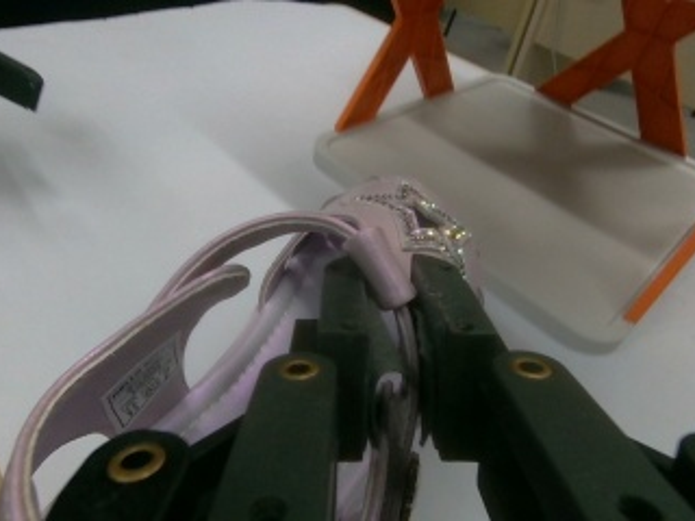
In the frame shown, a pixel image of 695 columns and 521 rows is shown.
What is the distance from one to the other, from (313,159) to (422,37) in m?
0.13

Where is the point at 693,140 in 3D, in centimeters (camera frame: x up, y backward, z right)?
(52.0, -203.6, 149.4)

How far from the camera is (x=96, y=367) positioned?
0.321 feet

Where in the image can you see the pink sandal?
(211, 359)

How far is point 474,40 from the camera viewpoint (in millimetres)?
2216

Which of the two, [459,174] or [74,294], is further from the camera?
[459,174]

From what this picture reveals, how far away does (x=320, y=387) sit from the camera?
6.7cm

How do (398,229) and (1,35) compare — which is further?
(1,35)

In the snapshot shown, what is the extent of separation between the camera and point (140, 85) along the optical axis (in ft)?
1.31

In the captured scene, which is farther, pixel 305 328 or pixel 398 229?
pixel 398 229

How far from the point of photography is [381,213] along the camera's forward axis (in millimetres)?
160

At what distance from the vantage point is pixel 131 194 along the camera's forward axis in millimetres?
301

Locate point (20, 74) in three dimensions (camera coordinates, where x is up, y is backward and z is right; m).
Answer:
(0.109, -0.273, -0.192)

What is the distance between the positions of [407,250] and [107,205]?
233 mm

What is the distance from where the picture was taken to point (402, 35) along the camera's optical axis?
1.145 feet

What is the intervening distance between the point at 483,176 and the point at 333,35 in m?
0.29

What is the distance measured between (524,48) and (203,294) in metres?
1.85

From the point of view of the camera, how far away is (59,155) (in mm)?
321
